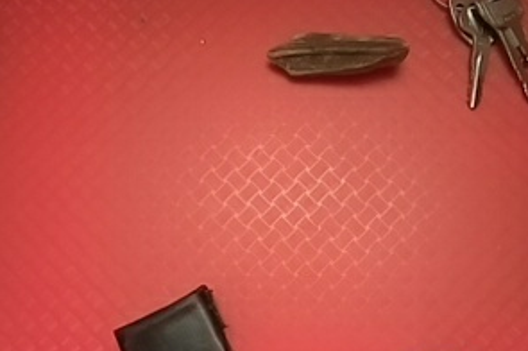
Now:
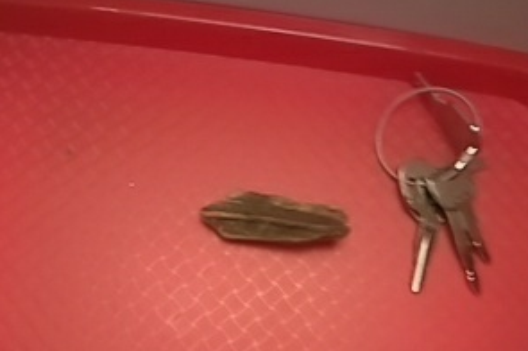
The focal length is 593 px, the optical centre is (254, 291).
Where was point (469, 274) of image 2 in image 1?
[525, 87]
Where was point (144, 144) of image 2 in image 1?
[208, 4]
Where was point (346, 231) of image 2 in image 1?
[405, 53]
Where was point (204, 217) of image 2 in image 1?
[272, 59]
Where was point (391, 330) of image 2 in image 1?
[456, 145]
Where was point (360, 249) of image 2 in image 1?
[419, 74]
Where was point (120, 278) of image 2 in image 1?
[202, 125]
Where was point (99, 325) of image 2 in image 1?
[188, 168]
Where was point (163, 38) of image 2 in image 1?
out of view
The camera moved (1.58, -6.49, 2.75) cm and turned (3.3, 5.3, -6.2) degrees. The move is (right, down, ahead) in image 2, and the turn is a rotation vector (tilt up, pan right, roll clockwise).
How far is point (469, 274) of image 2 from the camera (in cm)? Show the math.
In image 1: (525, 87)
Lens distortion: too large to triangulate
Depth ≈ 28.7 cm
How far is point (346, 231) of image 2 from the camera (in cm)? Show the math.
In image 1: (405, 53)
Lens distortion: small
Corrected for the turn = (405, 53) rotated by (-3.3, -5.3, 6.2) degrees = (367, 110)
Shift in y = 110 - 231 = -121 px
Pixels from centre = 110 - 291 = -181 px
Depth = (focal length × move down - pixels from centre × move ahead) / shift = (593 × (-6.49) - (-181) × 2.75) / (-121) = (-3848.57 - (-497.75)) / (-121) = -3350.82 / (-121) = 27.7 cm
